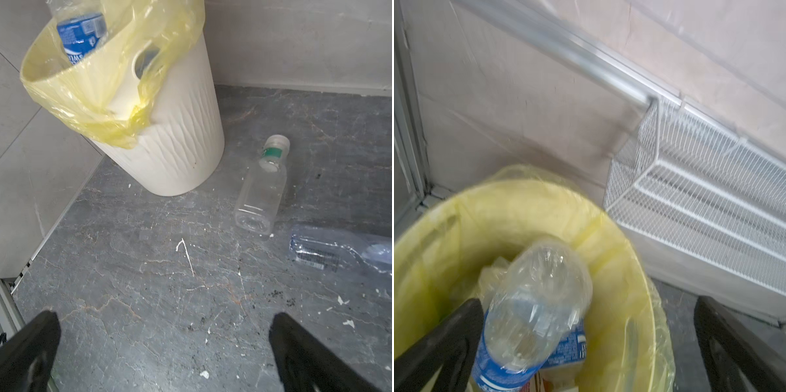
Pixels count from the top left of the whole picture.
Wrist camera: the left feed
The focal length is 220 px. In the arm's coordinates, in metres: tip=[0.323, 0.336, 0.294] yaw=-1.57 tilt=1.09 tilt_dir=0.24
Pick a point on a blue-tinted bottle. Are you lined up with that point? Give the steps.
Blue-tinted bottle: pixel (380, 261)
Going straight down, the gripper lands at: (243, 338)
Error right in the image ≈ 0.186 m
Error up in the image ≈ 0.077 m
Image right, in the arm's axes = (cos(yaw), sin(yaw)) = (cos(-1.57), sin(-1.57)) = (0.001, -1.000)
Image up, in the arm's axes = (-sin(yaw), cos(yaw)) = (1.000, 0.001)
Move = error right * image right + error up * image up = 0.186 * (0.001, -1.000) + 0.077 * (1.000, 0.001) = (0.077, -0.186) m
New position = tip + move = (0.323, 0.336) + (0.077, -0.186) = (0.400, 0.150) m
Length of the move = sqrt(0.077^2 + (-0.186)^2) = 0.201 m
Lined up (within 0.02 m)? 0.201 >= 0.02, so no
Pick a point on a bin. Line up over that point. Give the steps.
Bin: pixel (180, 142)
Going straight down, the gripper lands at: (243, 338)
Error right in the image ≈ -0.033 m
Error up in the image ≈ 0.245 m
Image right, in the arm's axes = (cos(yaw), sin(yaw)) = (cos(-1.57), sin(-1.57)) = (0.001, -1.000)
Image up, in the arm's axes = (-sin(yaw), cos(yaw)) = (1.000, 0.001)
Move = error right * image right + error up * image up = -0.033 * (0.001, -1.000) + 0.245 * (1.000, 0.001) = (0.245, 0.033) m
New position = tip + move = (0.323, 0.336) + (0.245, 0.033) = (0.568, 0.369) m
Length of the move = sqrt(0.245^2 + 0.033^2) = 0.247 m
Lined up before moving (within 0.02 m)? 0.247 >= 0.02, so no
